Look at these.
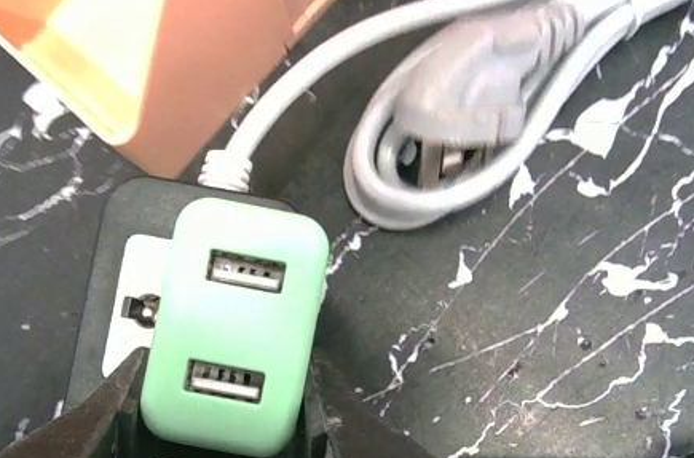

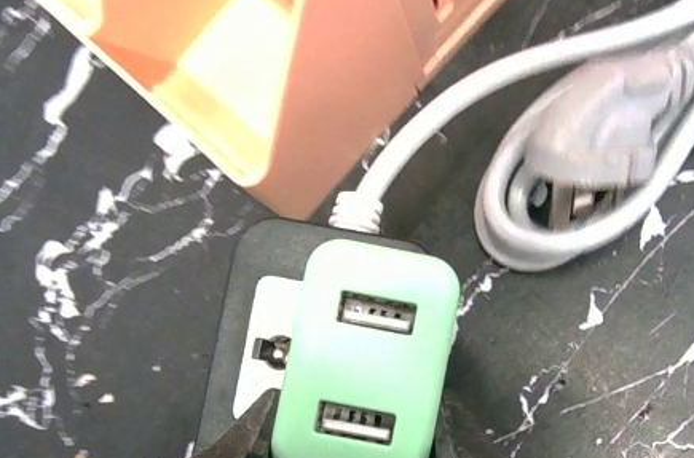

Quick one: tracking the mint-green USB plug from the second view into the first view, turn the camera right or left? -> left
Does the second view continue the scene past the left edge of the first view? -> yes
